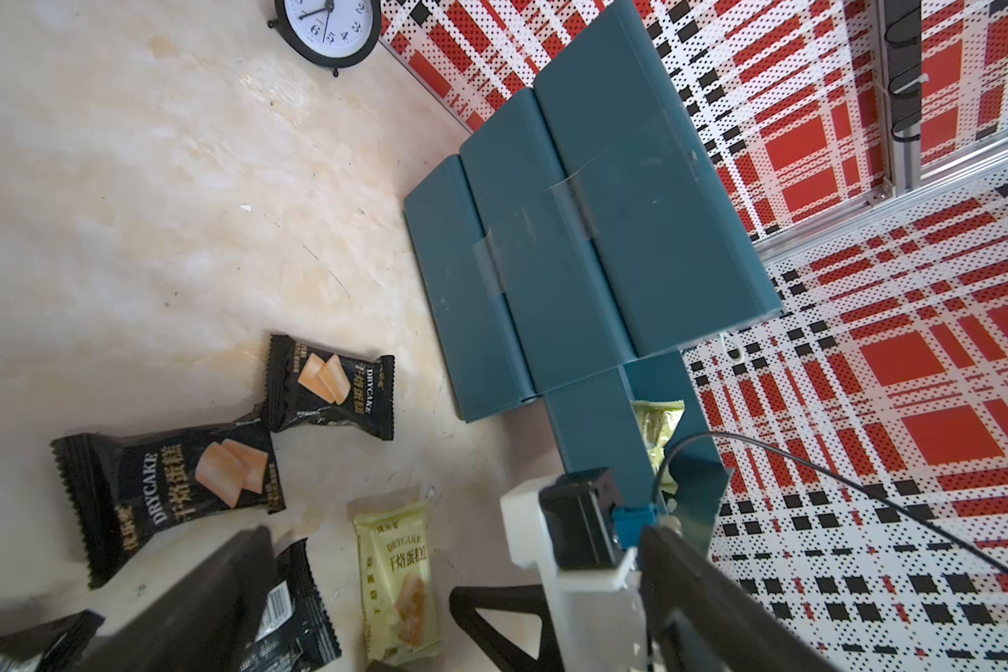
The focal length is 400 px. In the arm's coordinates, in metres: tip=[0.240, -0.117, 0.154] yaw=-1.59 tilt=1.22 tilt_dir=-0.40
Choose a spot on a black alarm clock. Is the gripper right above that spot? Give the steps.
Black alarm clock: pixel (330, 17)
Spot straight below the gripper: (223, 577)
Offset right in the image ≈ -0.044 m (measured in the arm's xy plane; from this camera angle, the point appears right of the landing spot)
Offset up in the image ≈ 0.386 m
Image right, in the arm's axes = (cos(yaw), sin(yaw)) = (cos(-1.59), sin(-1.59)) = (-0.019, -1.000)
Image up, in the arm's axes = (-sin(yaw), cos(yaw)) = (1.000, -0.019)
Move = offset right · image right + offset up · image up = -0.044 · (-0.019, -1.000) + 0.386 · (1.000, -0.019) = (0.387, 0.037) m
New position = tip + move = (0.240, -0.117) + (0.387, 0.037) = (0.627, -0.080) m
Distance to move = √(0.387² + 0.037²) = 0.389 m
Lined up (within 0.02 m)? 0.389 ≥ 0.02, so no
